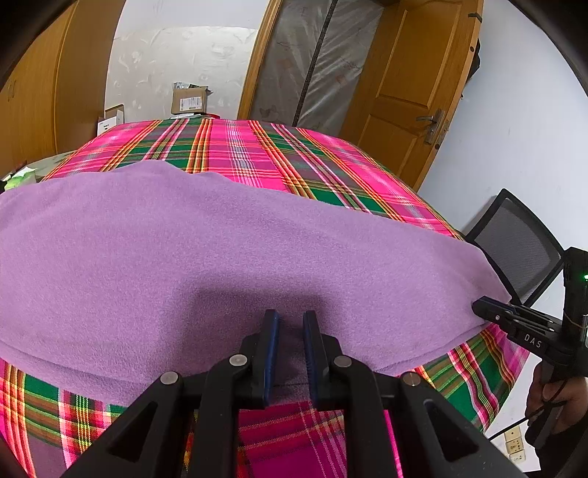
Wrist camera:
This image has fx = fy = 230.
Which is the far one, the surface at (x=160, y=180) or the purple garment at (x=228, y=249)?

The surface at (x=160, y=180)

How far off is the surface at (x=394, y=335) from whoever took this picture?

14.0 cm

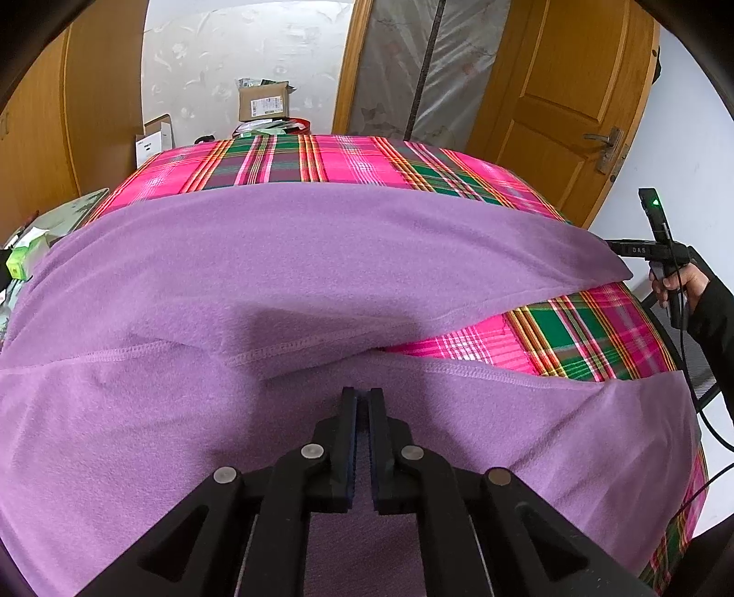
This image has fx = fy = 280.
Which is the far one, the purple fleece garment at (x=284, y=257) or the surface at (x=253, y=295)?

The purple fleece garment at (x=284, y=257)

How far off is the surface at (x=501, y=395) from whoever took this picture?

13.8 cm

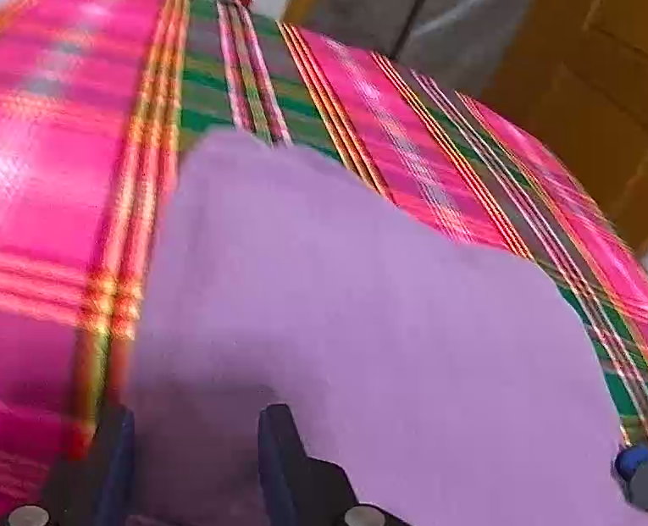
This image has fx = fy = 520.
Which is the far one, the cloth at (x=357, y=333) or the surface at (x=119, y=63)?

The surface at (x=119, y=63)

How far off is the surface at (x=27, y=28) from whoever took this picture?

32.9 cm

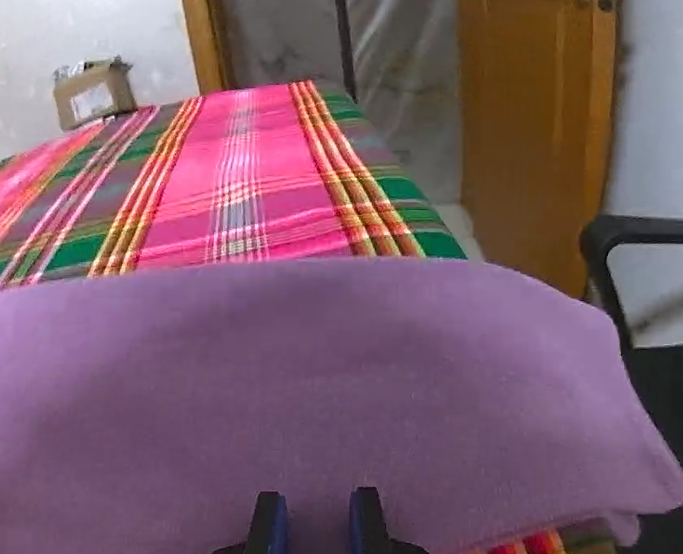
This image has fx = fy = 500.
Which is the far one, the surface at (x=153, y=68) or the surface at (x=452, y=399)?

The surface at (x=153, y=68)

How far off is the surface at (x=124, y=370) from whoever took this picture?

16.8 cm

